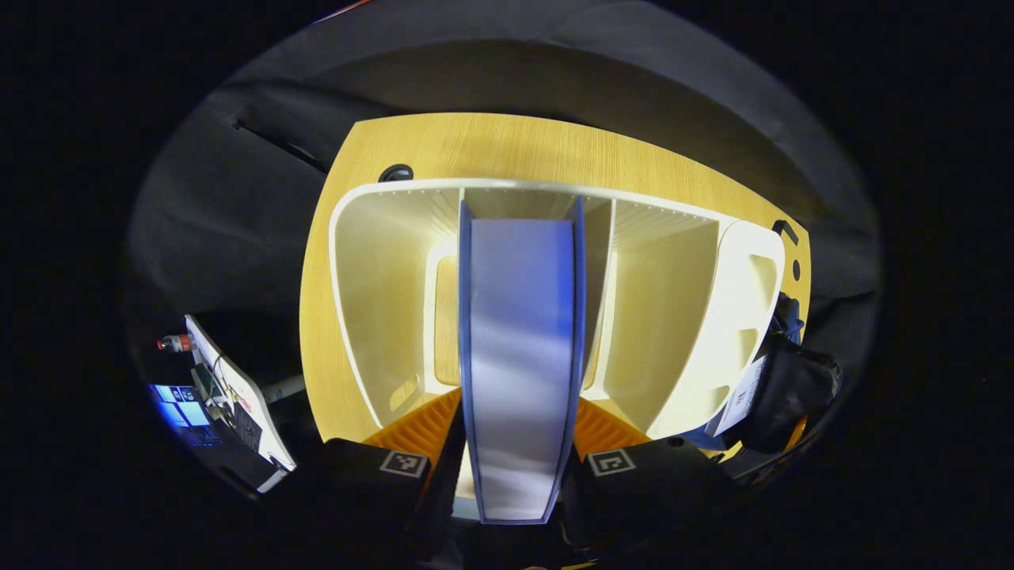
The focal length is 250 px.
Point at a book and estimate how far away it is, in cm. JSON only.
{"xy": [519, 348], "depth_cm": 8.9}
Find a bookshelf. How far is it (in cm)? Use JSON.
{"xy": [380, 301], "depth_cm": 18.8}
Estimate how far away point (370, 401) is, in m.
0.16
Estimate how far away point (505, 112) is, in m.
0.28
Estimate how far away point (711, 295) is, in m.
0.12
